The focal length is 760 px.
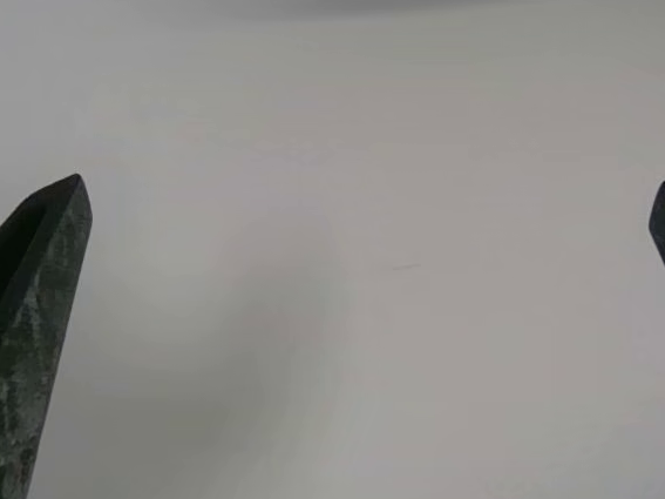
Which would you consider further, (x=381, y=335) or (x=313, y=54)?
(x=313, y=54)

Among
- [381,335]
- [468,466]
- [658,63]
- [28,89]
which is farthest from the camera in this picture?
[28,89]

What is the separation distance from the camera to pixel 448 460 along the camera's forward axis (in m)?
0.27

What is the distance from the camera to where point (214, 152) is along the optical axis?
12.92 inches

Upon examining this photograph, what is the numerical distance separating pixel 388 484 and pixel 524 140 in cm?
14.9

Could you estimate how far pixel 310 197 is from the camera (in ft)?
1.04

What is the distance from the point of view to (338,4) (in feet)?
1.15

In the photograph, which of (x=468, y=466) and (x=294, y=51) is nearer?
(x=468, y=466)

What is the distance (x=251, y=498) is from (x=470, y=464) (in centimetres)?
8.0

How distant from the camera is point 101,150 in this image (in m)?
0.33

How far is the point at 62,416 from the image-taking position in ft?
0.96

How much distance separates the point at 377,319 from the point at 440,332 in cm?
2.5

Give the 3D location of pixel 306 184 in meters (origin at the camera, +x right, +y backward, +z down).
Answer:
(-0.011, -0.318, -0.027)

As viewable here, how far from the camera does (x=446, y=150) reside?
1.040 feet

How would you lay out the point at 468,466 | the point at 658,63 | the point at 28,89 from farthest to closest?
1. the point at 28,89
2. the point at 658,63
3. the point at 468,466

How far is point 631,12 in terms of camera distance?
1.092 feet

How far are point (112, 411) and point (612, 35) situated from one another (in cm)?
26.2

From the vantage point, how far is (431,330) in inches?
11.43

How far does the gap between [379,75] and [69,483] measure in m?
0.21

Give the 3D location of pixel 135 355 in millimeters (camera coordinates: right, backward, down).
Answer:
(-78, -299, 42)

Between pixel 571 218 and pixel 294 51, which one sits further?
pixel 294 51

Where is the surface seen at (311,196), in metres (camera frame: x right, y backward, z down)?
(-0.009, -0.316, -0.022)

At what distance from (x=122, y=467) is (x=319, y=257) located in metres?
0.11
